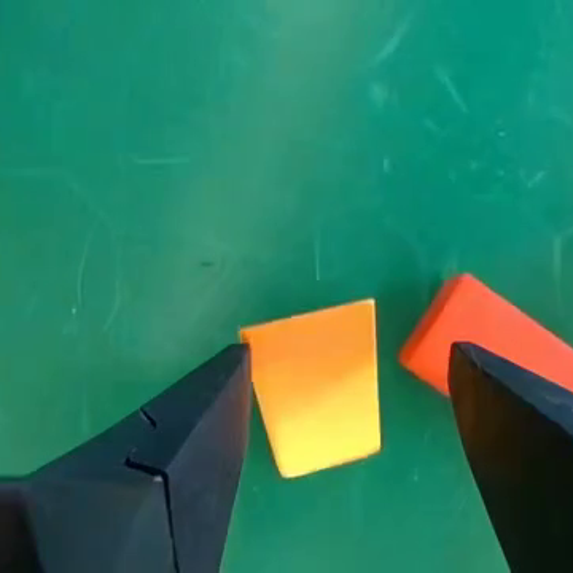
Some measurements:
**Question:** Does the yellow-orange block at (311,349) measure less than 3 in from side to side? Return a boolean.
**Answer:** true

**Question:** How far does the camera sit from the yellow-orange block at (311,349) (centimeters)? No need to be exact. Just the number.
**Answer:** 12

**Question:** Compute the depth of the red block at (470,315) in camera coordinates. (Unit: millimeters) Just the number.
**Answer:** 131

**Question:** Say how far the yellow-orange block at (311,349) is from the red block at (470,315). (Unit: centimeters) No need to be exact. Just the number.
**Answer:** 4

